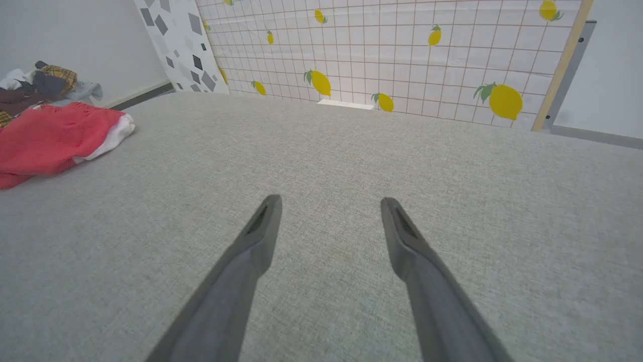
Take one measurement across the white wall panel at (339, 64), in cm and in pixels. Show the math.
Physical span: about 113.5 cm
Edges: (217, 64), (558, 64)
Span in pixels = 558 - 217 = 341 px
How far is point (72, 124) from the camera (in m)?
0.296
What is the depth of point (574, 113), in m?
0.648
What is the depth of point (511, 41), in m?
0.516
